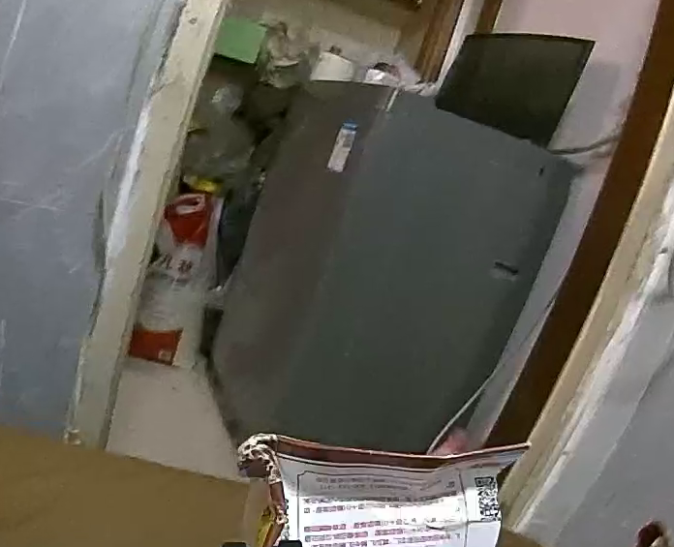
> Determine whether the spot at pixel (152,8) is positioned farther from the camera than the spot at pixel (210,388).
no
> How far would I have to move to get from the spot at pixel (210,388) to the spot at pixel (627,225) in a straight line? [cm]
111.1 centimeters
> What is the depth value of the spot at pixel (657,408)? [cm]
87.2 centimeters
